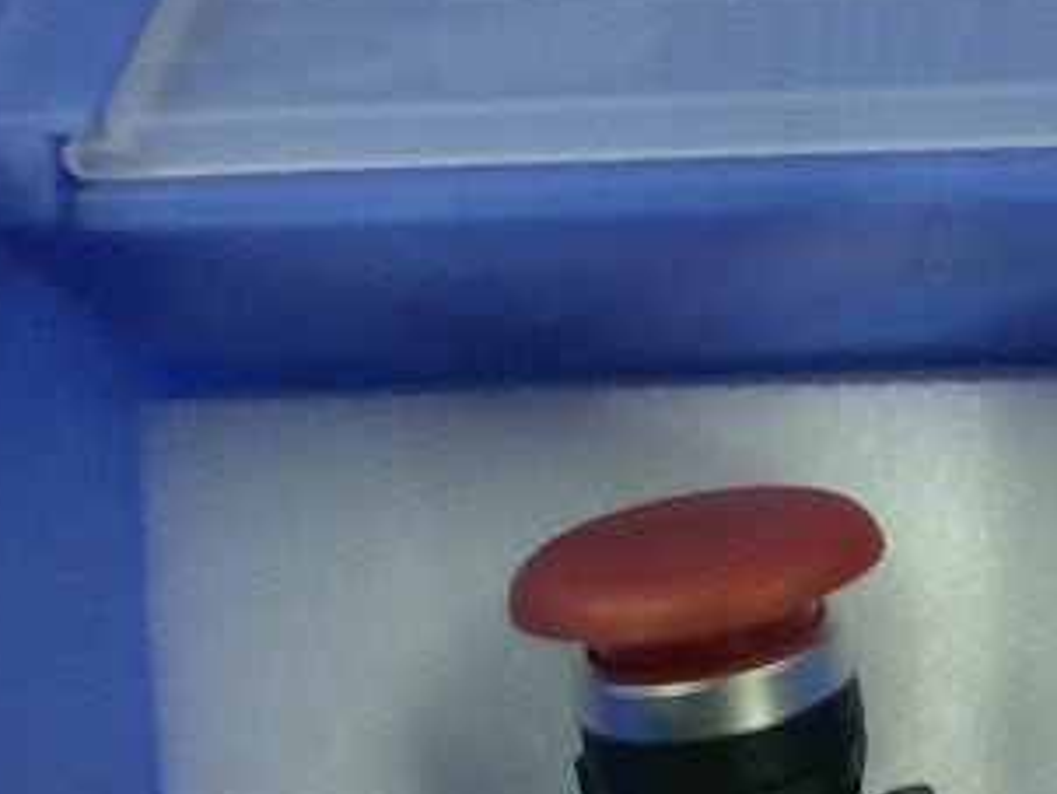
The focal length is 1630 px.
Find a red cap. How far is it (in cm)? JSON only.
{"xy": [701, 582], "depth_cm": 15.7}
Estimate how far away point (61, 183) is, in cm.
14.7
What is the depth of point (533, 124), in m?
0.149
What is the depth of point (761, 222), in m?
0.153
